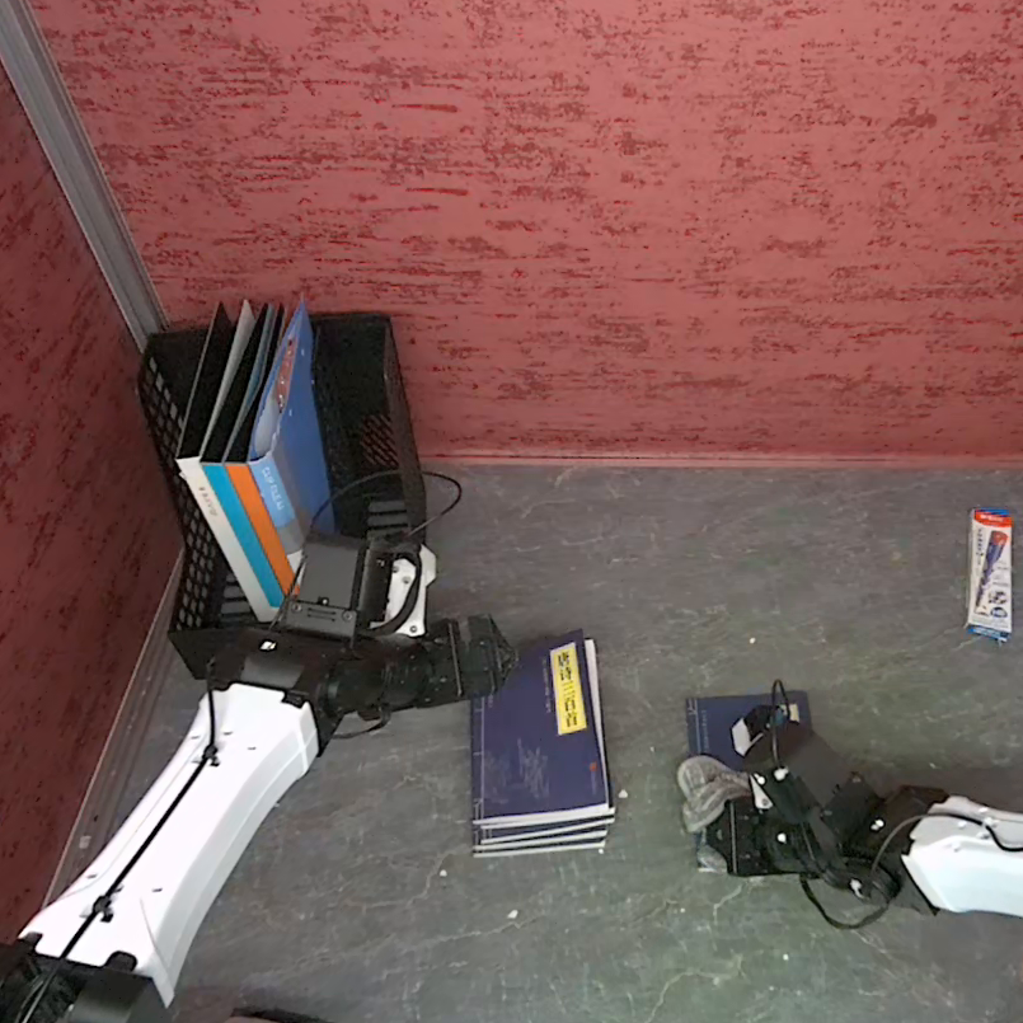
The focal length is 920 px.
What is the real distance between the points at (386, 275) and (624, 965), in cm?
76.8
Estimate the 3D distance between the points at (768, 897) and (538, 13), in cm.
84.2
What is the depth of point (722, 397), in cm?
117.4
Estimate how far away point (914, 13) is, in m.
0.823
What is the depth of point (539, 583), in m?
1.111
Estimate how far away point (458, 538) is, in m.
1.162
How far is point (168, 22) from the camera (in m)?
0.839
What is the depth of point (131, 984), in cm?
40.8
